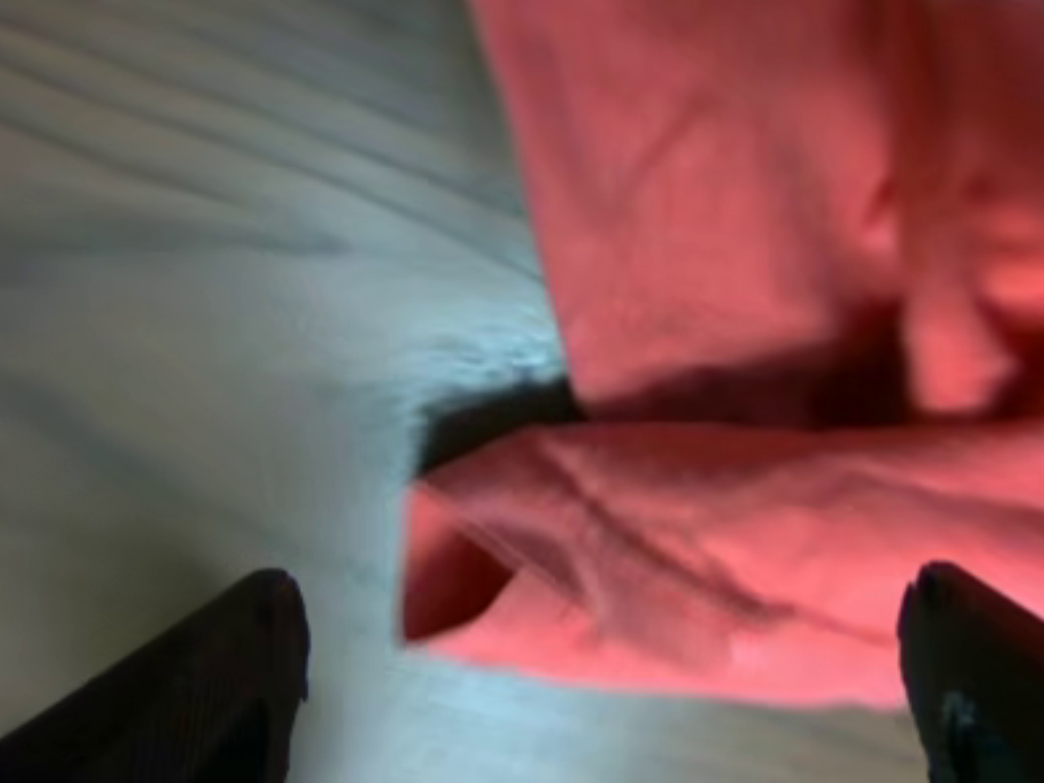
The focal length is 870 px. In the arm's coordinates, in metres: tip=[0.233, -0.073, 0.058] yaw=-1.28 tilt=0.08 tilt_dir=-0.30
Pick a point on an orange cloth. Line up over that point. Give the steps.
Orange cloth: pixel (997, 256)
Going straight down, the gripper lands at: (584, 348)
Offset right in the image ≈ 0.065 m
Offset up in the image ≈ 0.023 m
Image right, in the arm's axes = (cos(yaw), sin(yaw)) = (cos(-1.28), sin(-1.28)) = (0.287, -0.958)
Image up, in the arm's axes = (-sin(yaw), cos(yaw)) = (0.958, 0.287)
Move = offset right × image right + offset up × image up = 0.065 × (0.287, -0.958) + 0.023 × (0.958, 0.287) = (0.041, -0.056) m
Target = tip + move = (0.233, -0.073) + (0.041, -0.056) = (0.274, -0.129) m
Distance to move = √(0.041² + (-0.056)²) = 0.069 m
Lined up before the move (within 0.02 m)? 0.069 ≥ 0.02, so no
